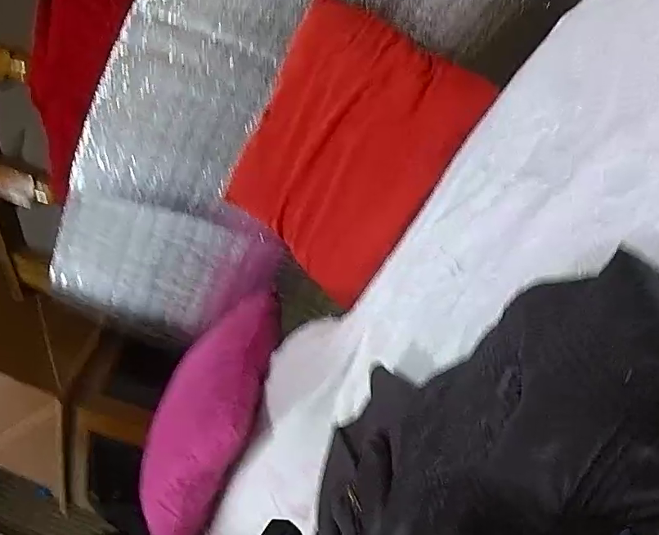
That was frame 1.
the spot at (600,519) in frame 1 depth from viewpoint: 127 millimetres.
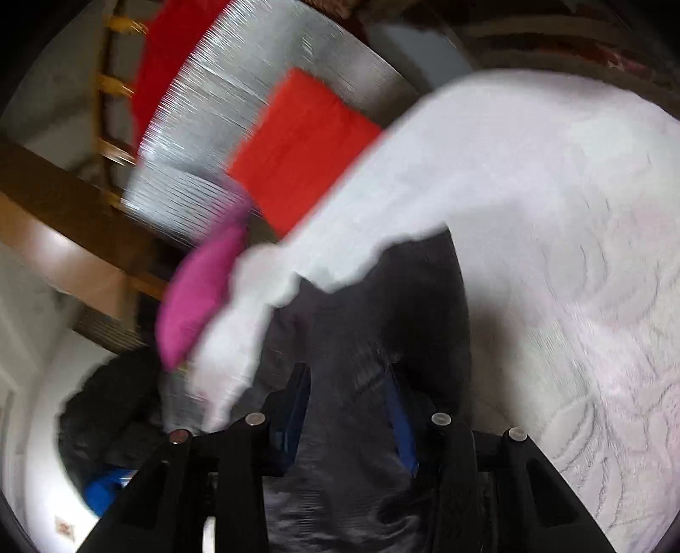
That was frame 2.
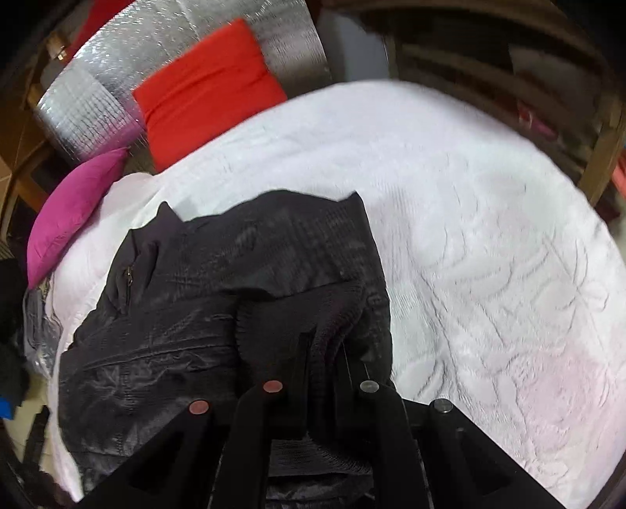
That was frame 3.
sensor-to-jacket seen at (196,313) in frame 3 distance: 155 millimetres.
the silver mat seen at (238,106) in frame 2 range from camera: 564 millimetres.
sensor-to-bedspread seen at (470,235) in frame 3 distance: 156 millimetres.
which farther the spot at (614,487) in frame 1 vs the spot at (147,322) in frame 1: The spot at (147,322) in frame 1.
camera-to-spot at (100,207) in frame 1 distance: 920 millimetres.
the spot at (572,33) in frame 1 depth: 416 millimetres.
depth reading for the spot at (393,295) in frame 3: 155 millimetres.
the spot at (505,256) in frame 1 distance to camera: 340 millimetres.
